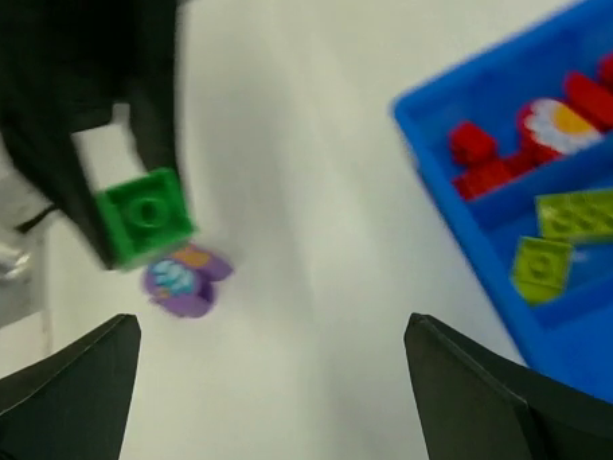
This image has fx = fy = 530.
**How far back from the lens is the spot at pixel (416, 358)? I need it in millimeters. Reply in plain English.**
The depth of the spot at pixel (416, 358) is 142 mm.

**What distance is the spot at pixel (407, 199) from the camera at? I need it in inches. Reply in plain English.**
Looking through the camera, the spot at pixel (407, 199) is about 17.5 in away.

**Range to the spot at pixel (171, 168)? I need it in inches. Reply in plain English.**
Looking through the camera, the spot at pixel (171, 168) is about 9.3 in away.

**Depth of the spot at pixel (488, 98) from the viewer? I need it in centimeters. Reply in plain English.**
The estimated depth of the spot at pixel (488, 98) from the camera is 38.6 cm.

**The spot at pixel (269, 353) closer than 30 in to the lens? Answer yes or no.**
yes

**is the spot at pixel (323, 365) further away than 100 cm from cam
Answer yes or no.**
no

